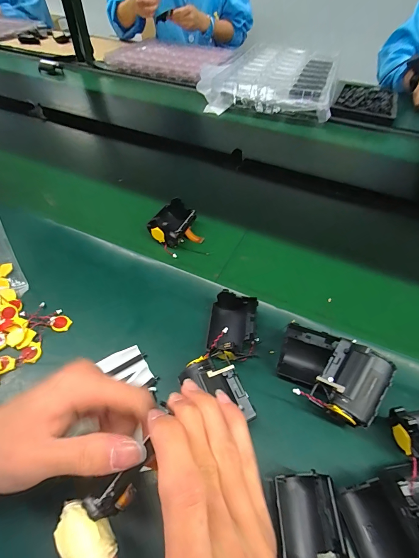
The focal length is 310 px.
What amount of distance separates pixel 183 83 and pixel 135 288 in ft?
2.528

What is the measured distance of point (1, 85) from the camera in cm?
94.8

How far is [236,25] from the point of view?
3.629ft

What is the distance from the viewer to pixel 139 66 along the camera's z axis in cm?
92.6

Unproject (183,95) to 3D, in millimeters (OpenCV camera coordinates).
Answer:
(-72, -513, 855)

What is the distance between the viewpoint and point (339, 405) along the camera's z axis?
0.895ft

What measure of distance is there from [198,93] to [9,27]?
40.13 inches

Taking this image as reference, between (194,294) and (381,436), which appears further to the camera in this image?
(194,294)

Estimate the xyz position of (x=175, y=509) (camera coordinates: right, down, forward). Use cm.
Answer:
(-1.4, 9.6, 12.7)

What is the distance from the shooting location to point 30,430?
0.175m

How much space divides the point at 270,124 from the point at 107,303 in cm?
62.5

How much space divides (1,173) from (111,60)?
57.6 cm

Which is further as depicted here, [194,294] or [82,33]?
[82,33]

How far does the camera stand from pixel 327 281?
0.432 meters

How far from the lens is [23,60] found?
1092mm

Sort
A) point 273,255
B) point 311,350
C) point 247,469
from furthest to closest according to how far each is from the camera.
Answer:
point 273,255 > point 311,350 > point 247,469

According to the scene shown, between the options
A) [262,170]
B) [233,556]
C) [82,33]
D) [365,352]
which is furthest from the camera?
[82,33]

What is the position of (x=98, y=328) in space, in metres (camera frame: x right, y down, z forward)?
(-0.133, 0.060, 0.365)

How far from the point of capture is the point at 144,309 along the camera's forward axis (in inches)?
14.91

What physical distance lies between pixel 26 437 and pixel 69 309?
0.721 ft

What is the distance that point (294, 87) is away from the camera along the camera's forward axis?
29.11 inches

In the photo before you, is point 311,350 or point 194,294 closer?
point 311,350

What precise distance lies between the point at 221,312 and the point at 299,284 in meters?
0.119
